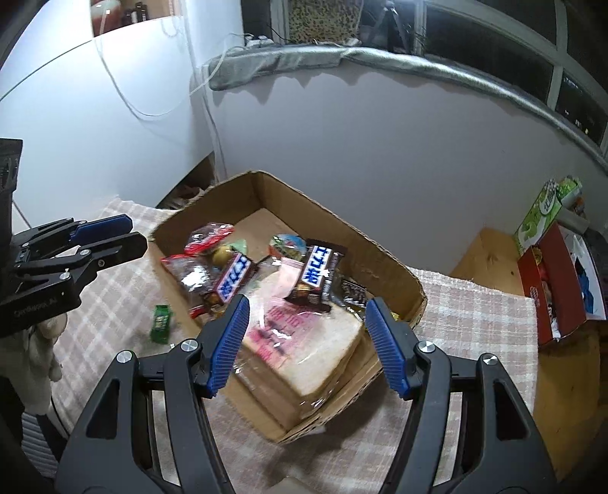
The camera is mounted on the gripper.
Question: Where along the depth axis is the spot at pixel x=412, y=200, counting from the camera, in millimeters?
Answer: 656 millimeters

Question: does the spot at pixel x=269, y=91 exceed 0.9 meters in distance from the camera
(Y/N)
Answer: N

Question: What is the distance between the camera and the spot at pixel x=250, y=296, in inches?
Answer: 7.9 inches

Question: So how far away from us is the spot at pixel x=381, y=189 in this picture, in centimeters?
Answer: 66.9 centimeters

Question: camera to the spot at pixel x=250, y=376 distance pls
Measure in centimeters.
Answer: 18.3 centimeters

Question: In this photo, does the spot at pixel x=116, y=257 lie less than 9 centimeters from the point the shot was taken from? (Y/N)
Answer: N

